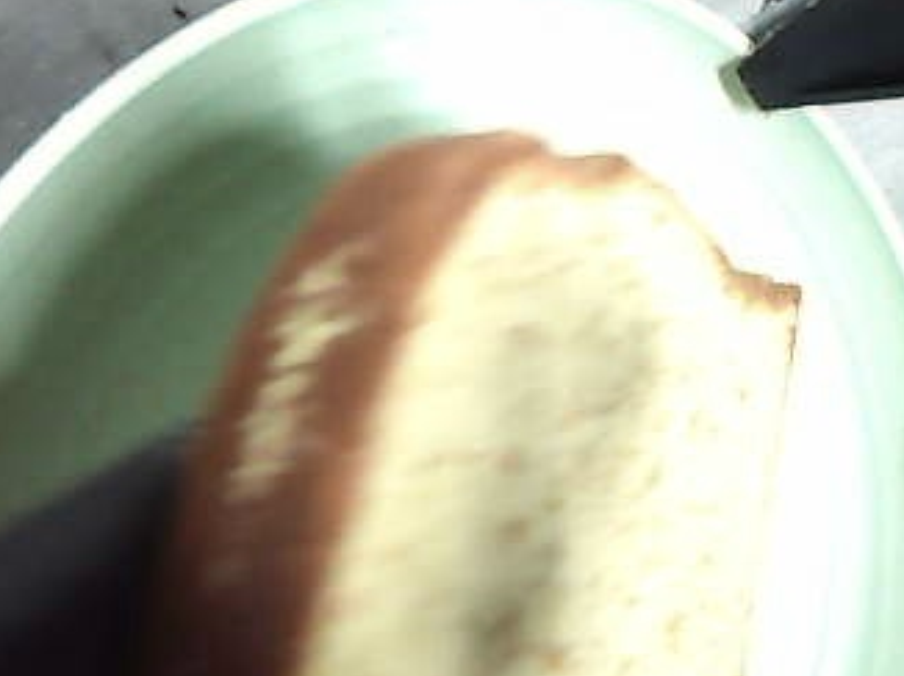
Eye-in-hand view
Prompt: my fingertips and the slice at (508, 577), less than 2 cm apart?
Response: no

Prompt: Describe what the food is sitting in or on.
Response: It is in a round, pale green dish with a light rim, which rests on a grey surface.

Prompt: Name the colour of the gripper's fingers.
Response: Black or very dark

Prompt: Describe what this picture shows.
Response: A blurry close-up shows a slice of bread or loaf cake with a brown crust in a pale green dish, with dark gripper fingers at the edges.

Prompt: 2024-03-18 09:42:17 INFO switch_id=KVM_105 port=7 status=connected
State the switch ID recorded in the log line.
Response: The switch ID is KVM_105.

